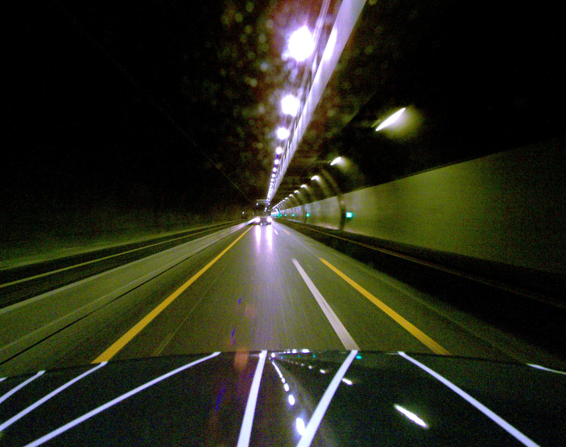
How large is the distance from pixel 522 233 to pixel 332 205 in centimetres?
1898

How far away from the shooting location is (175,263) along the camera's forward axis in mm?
8257

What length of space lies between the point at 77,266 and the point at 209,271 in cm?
540

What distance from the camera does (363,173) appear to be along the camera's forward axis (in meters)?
16.0

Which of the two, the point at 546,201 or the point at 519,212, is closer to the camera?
the point at 546,201

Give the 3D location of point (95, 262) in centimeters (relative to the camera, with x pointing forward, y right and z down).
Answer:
(978, -724, 150)

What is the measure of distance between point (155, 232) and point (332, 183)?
53.6ft

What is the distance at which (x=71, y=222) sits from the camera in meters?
13.4

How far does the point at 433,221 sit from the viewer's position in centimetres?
1084

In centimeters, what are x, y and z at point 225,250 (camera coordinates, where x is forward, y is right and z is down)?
(1281, -283, 129)

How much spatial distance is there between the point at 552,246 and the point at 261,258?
782cm

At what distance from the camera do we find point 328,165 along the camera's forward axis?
20126 mm

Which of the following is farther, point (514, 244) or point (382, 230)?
point (382, 230)

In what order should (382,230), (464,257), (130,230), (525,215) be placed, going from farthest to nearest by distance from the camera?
(130,230), (382,230), (464,257), (525,215)

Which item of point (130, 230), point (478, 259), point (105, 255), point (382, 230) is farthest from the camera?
point (130, 230)

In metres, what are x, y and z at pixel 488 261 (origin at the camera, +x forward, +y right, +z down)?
(8.03, 5.77, 1.08)

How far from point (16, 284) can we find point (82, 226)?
879 cm

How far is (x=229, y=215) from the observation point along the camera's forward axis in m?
75.6

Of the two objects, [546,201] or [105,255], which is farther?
[105,255]

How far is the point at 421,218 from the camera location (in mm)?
11648

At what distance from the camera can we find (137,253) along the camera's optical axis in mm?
12152

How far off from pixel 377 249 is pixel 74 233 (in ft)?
50.2

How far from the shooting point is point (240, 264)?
29.6 feet
